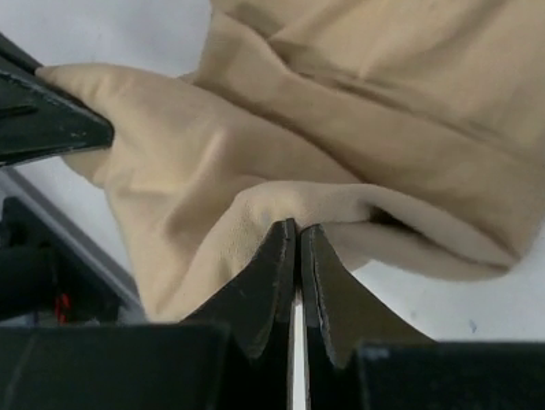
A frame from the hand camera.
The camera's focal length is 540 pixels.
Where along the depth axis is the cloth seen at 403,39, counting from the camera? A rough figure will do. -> 26 centimetres
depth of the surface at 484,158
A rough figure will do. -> 24 centimetres
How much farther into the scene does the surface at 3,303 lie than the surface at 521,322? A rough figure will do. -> 22 centimetres
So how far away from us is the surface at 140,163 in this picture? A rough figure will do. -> 24 centimetres
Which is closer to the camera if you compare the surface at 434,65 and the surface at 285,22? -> the surface at 434,65
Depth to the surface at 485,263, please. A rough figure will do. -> 24 centimetres
